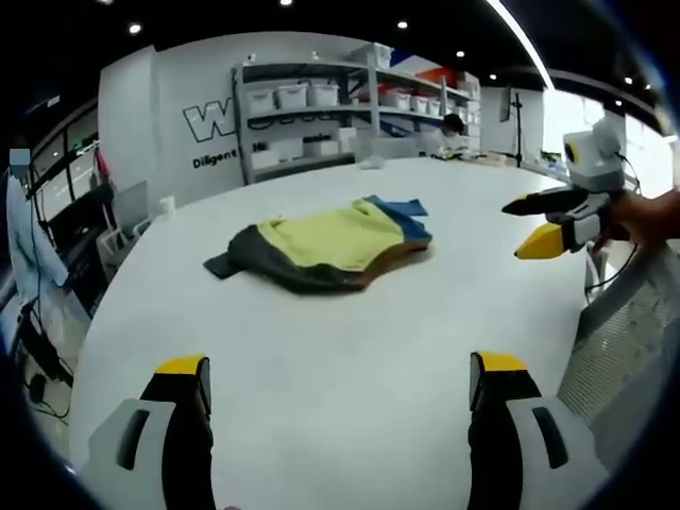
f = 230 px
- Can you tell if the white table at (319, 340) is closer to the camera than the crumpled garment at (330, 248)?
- Yes.
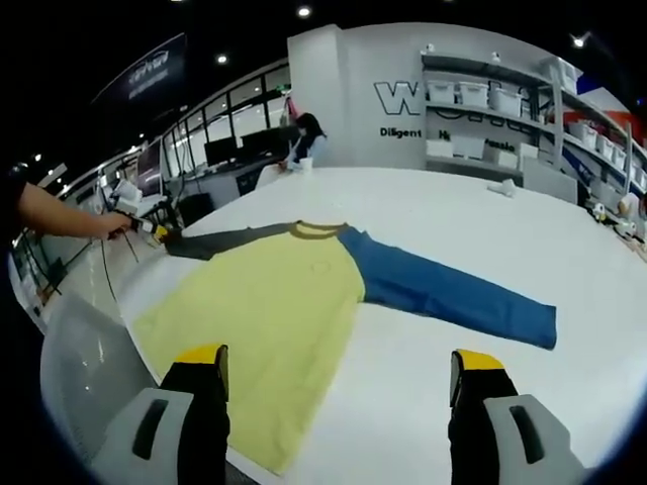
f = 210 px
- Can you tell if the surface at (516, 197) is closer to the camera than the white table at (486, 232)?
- No.
